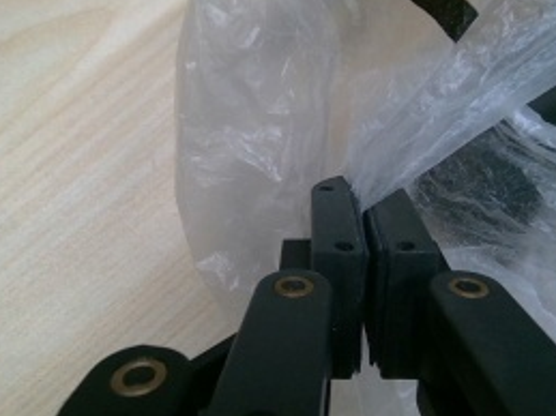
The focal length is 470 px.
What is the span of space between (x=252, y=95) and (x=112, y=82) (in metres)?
0.043

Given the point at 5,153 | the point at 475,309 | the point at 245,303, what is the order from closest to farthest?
the point at 475,309 < the point at 245,303 < the point at 5,153

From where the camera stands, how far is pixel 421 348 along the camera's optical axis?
0.263 feet

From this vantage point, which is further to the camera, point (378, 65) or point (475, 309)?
point (378, 65)

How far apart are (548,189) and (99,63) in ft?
0.466

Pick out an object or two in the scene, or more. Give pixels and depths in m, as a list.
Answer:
- bag [552, 226]: 0.133 m

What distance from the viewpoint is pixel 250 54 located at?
14.5 centimetres

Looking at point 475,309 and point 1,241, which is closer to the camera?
point 475,309

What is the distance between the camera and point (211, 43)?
145mm

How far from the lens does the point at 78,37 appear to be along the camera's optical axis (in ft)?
0.496

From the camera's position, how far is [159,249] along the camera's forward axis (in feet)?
0.438

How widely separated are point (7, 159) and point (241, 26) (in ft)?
0.256

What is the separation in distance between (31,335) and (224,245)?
0.055m

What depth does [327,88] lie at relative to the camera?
142 millimetres

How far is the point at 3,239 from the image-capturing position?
133 mm

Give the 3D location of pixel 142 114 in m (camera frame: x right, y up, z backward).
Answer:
(-0.040, 0.028, -0.145)

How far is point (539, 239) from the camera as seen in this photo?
5.23 inches

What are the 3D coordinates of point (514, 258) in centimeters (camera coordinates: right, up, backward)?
(7.0, -1.5, -13.2)
